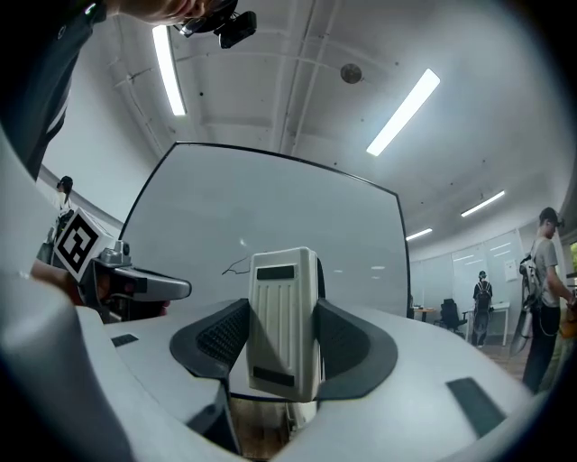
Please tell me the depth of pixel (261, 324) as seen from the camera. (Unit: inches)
about 3.5 in
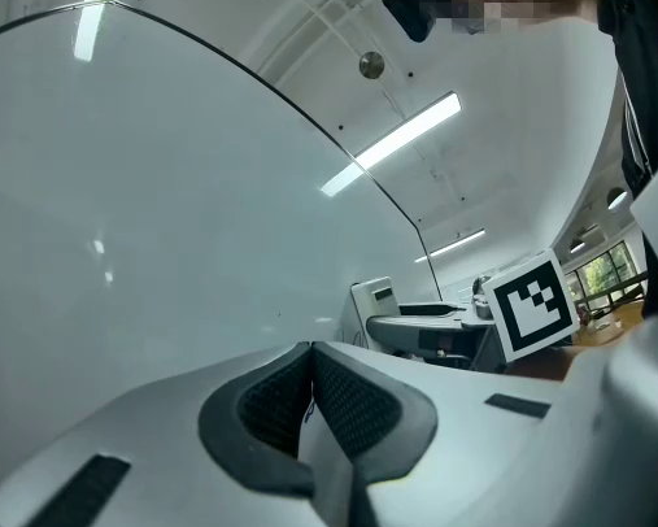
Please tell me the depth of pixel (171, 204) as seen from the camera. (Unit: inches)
about 4.4 in
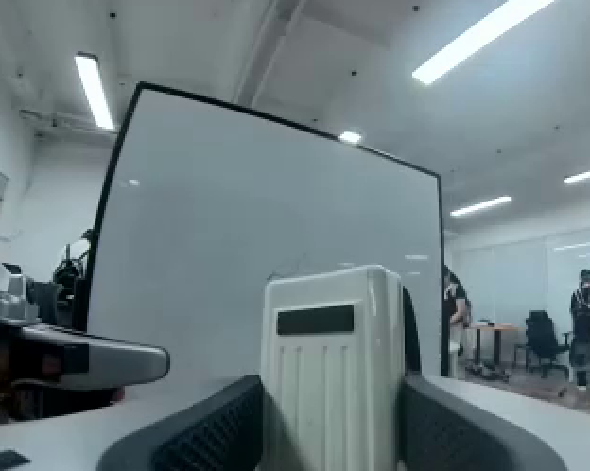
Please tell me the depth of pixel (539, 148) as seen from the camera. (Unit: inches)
about 134.8 in
